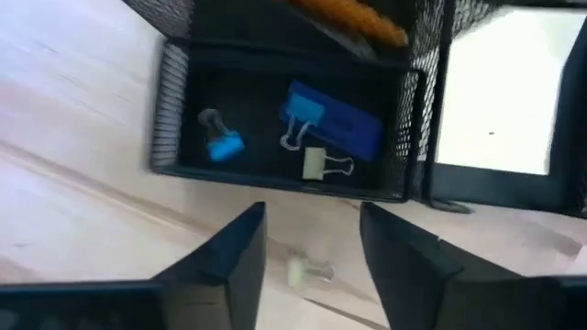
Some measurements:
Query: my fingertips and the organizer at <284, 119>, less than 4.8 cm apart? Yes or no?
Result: No
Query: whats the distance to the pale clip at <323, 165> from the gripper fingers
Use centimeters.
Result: Roughly 5 cm.
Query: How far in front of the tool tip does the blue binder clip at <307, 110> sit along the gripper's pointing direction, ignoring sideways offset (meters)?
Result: 0.05 m from the fingertips.
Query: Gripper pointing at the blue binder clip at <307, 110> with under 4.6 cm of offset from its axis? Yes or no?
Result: Yes
